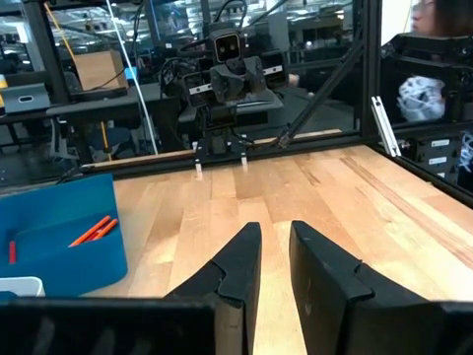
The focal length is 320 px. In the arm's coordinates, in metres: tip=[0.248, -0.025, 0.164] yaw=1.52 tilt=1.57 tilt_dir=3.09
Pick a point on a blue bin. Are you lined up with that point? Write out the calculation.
Blue bin: pixel (46, 266)
Spot straight below the gripper: below the image
Gap right in the image ~ -0.244 m
Gap up in the image ~ 0.195 m
Image right, in the arm's axes = (cos(yaw), sin(yaw)) = (cos(1.52), sin(1.52)) = (0.051, 0.999)
Image up, in the arm's axes = (-sin(yaw), cos(yaw)) = (-0.999, 0.051)
Move = gap right * image right + gap up * image up = -0.244 * (0.051, 0.999) + 0.195 * (-0.999, 0.051) = (-0.207, -0.234) m
Goal = tip + move = (0.248, -0.025) + (-0.207, -0.234) = (0.041, -0.259) m
Length of the move = sqrt((-0.207)**2 + (-0.234)**2) = 0.312 m
Lined up (within 0.02 m)? 0.312 >= 0.02, so no
